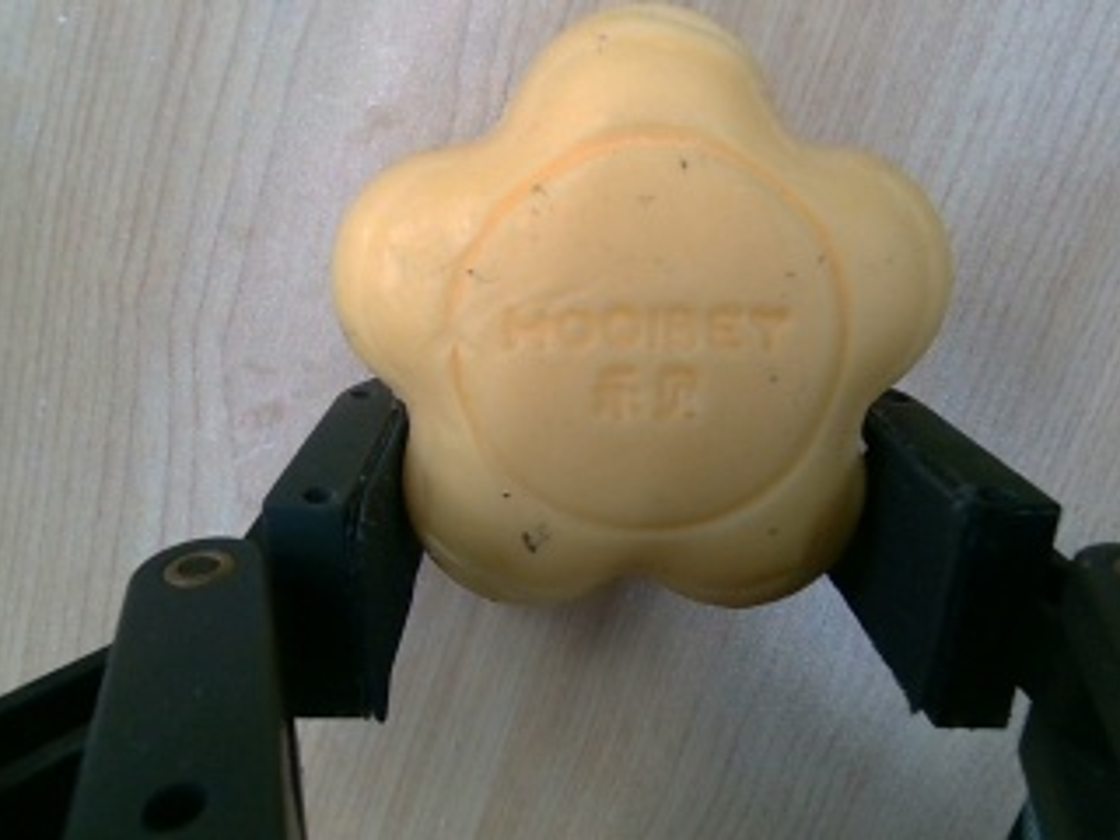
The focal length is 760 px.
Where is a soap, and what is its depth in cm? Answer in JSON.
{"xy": [642, 278], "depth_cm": 6.3}
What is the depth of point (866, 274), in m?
0.06
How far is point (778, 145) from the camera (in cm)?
6.4
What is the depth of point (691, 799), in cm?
12.0
